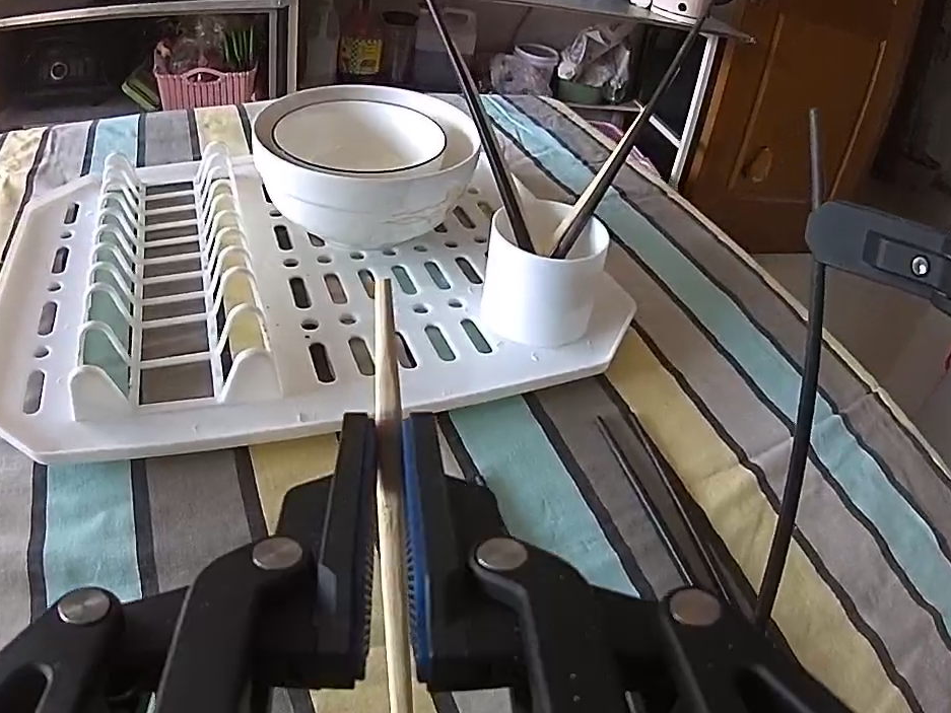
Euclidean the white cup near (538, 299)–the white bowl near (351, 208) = 12 centimeters
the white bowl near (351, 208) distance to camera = 37 centimeters
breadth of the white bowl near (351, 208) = 14 centimeters
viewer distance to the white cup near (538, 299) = 33 centimeters
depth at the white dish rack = 35 centimeters
